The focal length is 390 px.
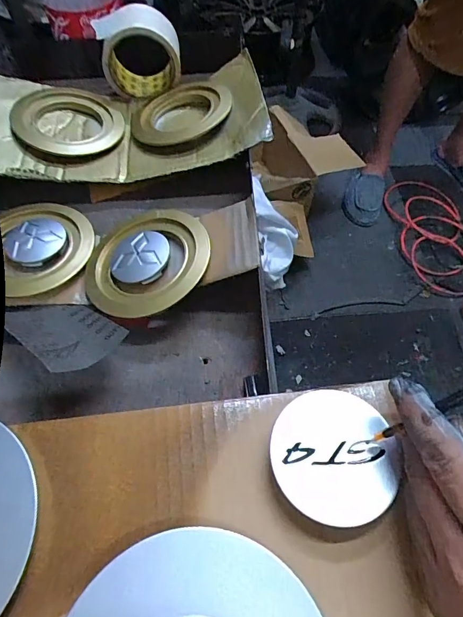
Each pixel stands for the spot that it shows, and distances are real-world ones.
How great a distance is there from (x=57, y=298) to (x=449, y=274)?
1.151 meters

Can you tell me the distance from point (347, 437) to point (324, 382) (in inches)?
32.59

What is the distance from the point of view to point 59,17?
47.3 cm

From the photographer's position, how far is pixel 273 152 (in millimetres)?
1013

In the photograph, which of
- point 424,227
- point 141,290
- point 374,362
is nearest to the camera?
point 141,290

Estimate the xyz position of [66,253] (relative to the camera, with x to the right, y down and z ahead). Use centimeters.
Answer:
(-16.2, -5.4, 38.2)

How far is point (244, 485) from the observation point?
23.9 cm

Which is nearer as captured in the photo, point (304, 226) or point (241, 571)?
point (241, 571)

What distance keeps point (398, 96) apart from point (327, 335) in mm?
721

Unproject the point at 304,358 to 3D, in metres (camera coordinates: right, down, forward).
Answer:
(0.196, 0.136, 1.051)

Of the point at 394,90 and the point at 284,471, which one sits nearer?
the point at 284,471

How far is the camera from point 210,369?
1.109ft

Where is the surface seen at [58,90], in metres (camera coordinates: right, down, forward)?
(-0.204, -0.256, 0.457)

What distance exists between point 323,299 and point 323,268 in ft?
0.316

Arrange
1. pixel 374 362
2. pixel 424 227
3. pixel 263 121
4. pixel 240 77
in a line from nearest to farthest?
pixel 263 121, pixel 240 77, pixel 374 362, pixel 424 227

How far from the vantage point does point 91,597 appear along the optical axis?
0.203 metres

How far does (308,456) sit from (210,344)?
0.146 metres

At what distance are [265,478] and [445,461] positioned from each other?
0.105m

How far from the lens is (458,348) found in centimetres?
104.2

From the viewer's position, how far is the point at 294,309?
43.16 inches

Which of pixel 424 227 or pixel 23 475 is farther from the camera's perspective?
pixel 424 227

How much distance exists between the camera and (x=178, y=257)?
359mm

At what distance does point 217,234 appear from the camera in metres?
0.358
